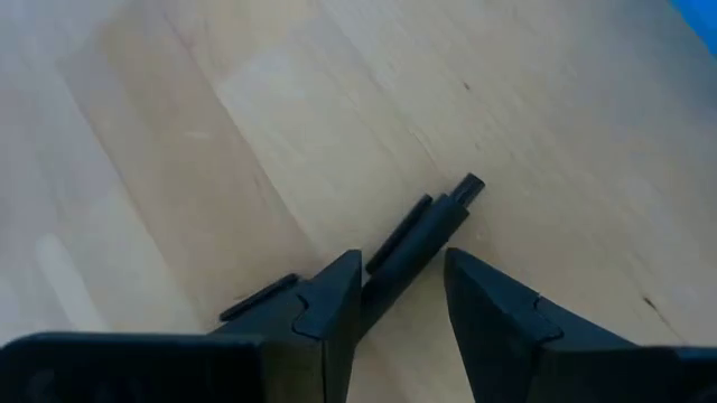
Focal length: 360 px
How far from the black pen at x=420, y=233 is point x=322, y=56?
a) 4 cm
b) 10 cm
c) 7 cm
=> c) 7 cm
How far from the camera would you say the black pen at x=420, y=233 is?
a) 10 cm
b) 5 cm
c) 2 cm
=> a) 10 cm
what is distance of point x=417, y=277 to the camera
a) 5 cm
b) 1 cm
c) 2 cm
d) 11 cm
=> d) 11 cm
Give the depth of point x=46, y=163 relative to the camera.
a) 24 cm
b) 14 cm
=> b) 14 cm
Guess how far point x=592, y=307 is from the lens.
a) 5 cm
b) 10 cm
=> b) 10 cm
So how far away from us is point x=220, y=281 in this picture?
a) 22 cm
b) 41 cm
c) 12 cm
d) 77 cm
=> c) 12 cm
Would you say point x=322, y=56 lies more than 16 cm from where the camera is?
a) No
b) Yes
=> a) No
